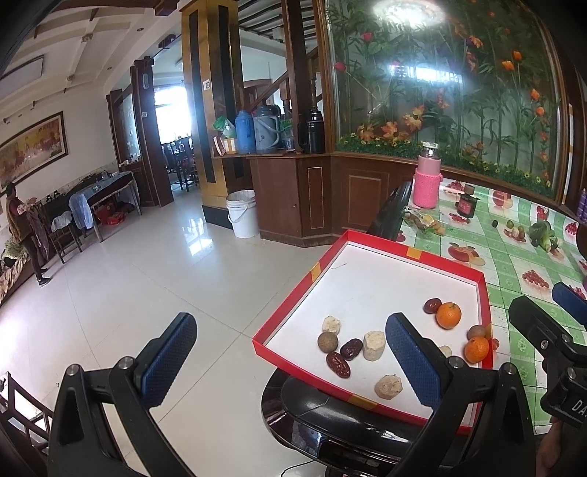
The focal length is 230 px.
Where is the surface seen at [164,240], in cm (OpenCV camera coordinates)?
(-134.3, -8.0, 213.6)

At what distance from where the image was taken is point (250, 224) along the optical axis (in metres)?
1.979

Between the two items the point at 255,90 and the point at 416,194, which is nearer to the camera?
the point at 416,194

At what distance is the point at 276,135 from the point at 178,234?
149.3cm

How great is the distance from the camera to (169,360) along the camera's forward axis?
74 mm

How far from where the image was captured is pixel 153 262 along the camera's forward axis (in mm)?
1796

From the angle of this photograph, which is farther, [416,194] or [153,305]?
[153,305]

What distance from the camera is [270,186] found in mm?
1669

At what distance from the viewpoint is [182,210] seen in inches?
111.40

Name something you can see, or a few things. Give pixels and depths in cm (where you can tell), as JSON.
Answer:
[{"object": "red-rimmed white tray", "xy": [407, 253], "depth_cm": 34.4}, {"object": "black chair", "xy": [330, 415], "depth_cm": 16.9}, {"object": "person", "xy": [25, 235]}]

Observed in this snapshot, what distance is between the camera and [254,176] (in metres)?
1.691

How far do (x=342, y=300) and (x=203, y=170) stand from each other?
2.195 m

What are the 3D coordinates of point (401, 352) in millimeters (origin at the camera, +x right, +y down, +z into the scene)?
(50, 48, 87)

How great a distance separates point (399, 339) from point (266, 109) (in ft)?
5.595

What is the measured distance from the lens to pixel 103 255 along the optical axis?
2.006m

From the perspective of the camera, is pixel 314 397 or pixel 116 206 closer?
pixel 314 397

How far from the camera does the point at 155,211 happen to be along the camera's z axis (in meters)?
3.001

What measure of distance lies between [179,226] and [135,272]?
86.9 centimetres
